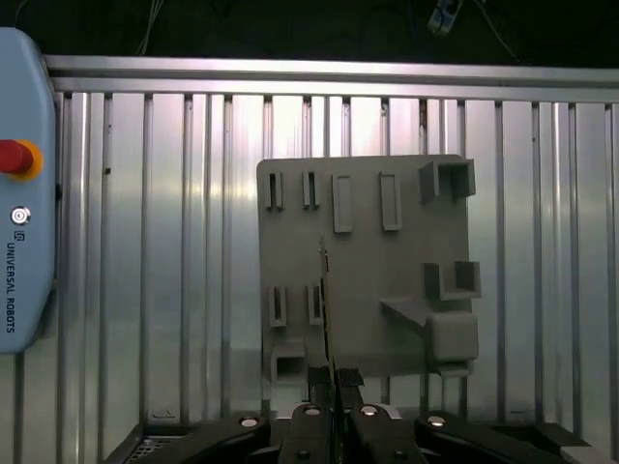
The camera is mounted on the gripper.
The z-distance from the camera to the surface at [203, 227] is 380 mm.
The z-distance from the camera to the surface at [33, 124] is 342 mm.
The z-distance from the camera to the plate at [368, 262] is 376 mm.
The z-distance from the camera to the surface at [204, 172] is 382 mm.
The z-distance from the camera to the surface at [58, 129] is 377 mm.
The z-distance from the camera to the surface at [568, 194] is 395 mm.
